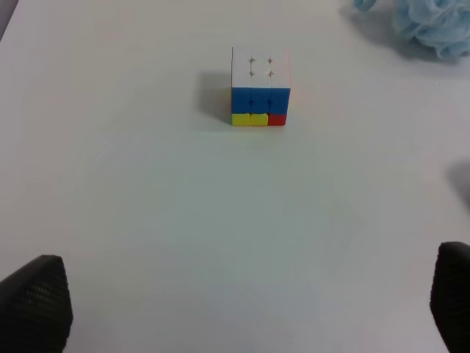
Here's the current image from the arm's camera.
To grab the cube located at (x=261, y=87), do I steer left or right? right
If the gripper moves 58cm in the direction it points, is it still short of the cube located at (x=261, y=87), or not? no
